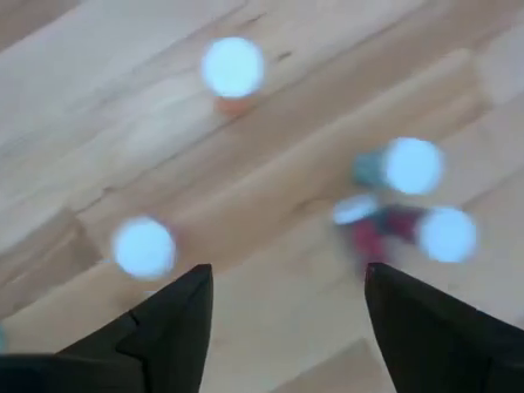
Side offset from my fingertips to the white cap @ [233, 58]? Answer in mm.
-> Left by 20 mm
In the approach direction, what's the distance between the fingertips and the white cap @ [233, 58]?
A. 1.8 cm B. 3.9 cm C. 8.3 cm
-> C
